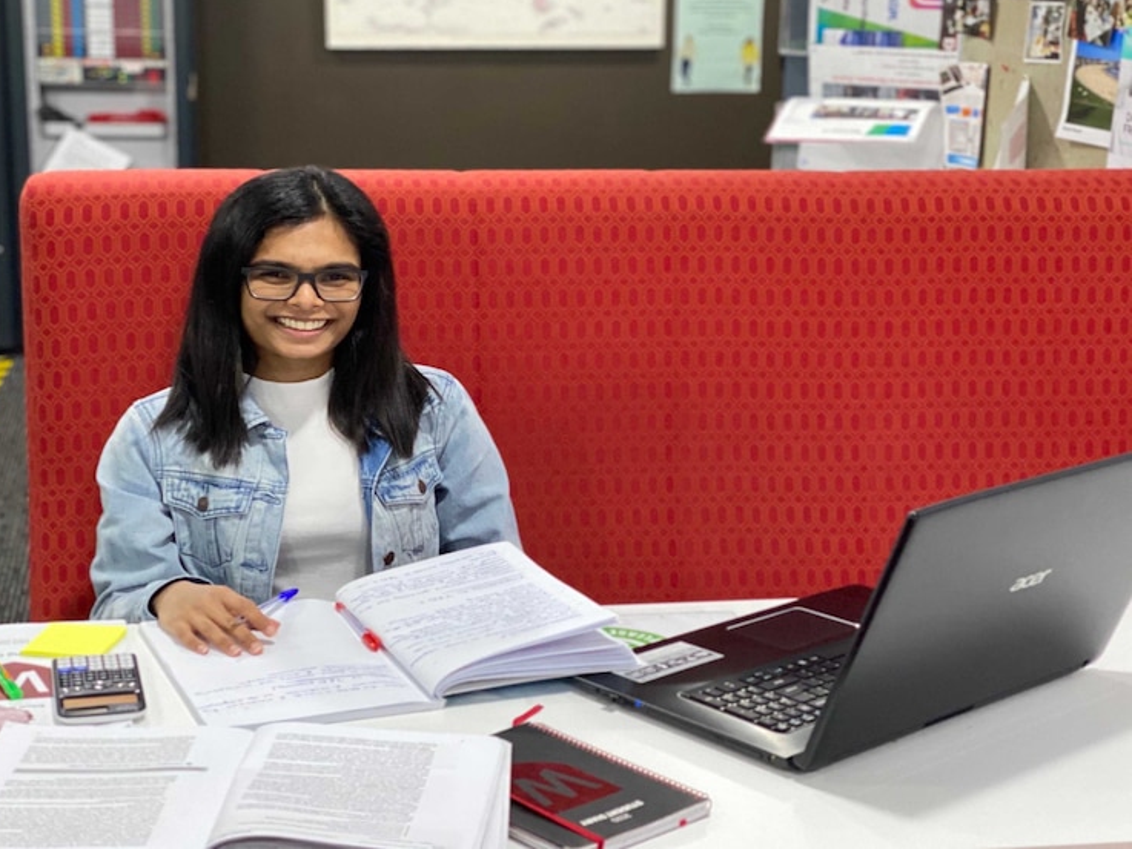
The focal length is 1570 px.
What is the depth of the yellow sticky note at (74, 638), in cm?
159.2
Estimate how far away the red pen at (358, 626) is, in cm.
156.8
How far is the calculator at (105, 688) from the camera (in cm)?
145.2
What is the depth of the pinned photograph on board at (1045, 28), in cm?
272.7
